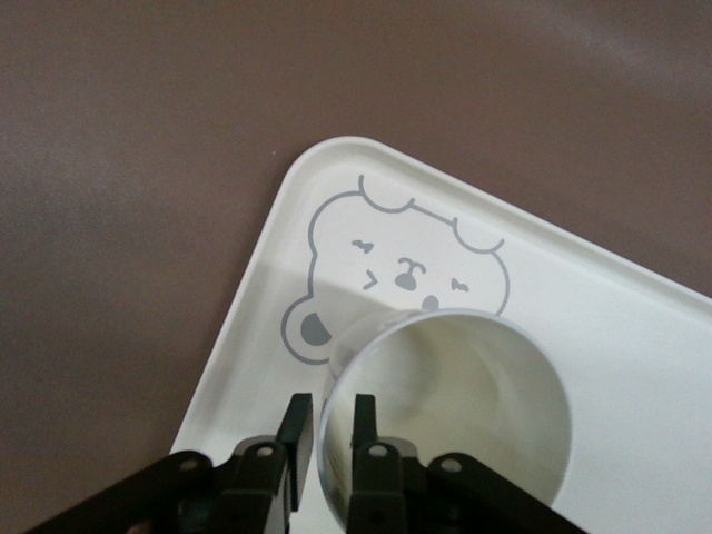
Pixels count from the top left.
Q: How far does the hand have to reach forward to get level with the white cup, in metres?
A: about 0.027 m
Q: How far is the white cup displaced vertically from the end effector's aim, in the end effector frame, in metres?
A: up 0.011 m
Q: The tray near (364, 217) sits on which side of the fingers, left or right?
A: right
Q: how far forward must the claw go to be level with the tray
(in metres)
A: about 0.046 m
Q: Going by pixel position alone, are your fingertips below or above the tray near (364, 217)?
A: below
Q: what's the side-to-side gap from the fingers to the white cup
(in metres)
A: right 0.055 m
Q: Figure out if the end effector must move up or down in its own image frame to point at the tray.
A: up
